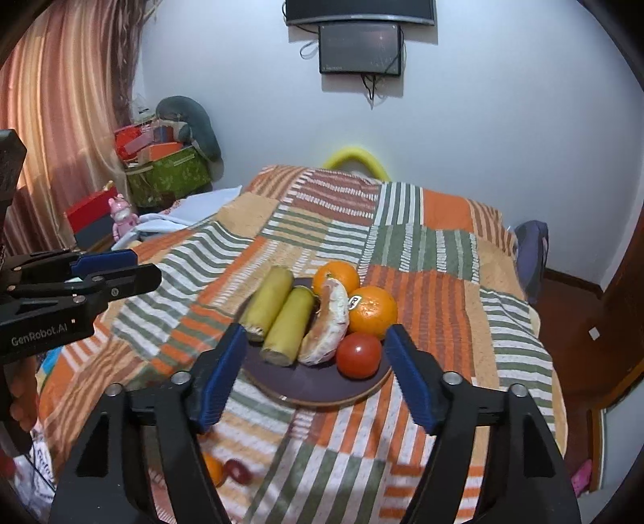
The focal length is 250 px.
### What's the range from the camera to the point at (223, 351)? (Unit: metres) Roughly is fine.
around 0.09 metres

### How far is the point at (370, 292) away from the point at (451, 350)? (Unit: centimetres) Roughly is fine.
around 13 centimetres

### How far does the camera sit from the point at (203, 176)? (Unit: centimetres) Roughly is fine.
around 150 centimetres

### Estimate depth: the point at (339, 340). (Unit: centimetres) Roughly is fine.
around 24 centimetres

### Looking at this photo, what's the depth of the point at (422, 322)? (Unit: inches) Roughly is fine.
around 12 inches

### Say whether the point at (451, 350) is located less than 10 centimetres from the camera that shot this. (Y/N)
N

